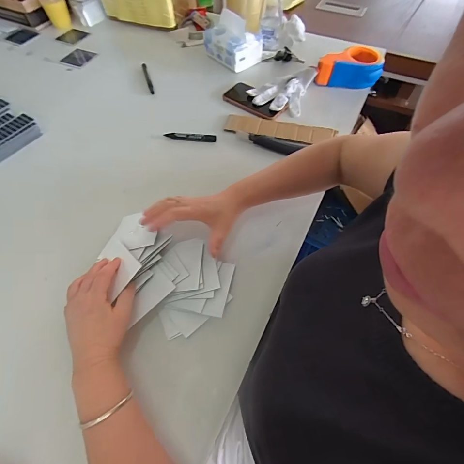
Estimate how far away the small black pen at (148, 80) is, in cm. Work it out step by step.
Edge pixels: (143, 63), (153, 94)
Real span parallel to the image plane ~ 8.9 cm
Span in pixels = sqrt((153 - 143)**2 + (94 - 63)**2) = 33 px
Focal length ~ 290 px
Depth = focal length * real span / span in pixels = 290 * 8.9 / 33 = 78.2 cm
